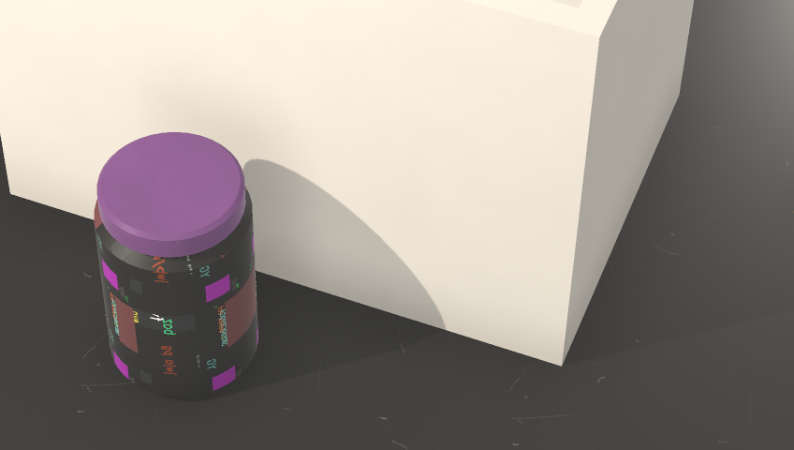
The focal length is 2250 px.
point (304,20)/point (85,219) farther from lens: point (85,219)
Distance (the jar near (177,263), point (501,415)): 18 centimeters
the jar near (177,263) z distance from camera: 100 centimeters
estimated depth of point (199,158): 102 centimeters
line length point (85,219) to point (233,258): 16 centimeters
